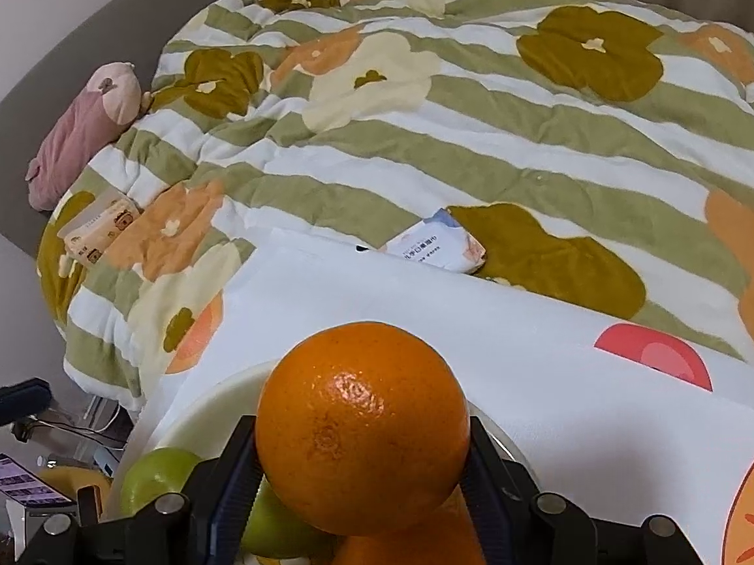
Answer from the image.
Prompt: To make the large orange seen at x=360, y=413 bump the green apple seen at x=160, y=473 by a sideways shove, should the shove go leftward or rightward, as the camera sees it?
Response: leftward

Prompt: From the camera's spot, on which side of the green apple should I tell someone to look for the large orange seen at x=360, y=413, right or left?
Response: right

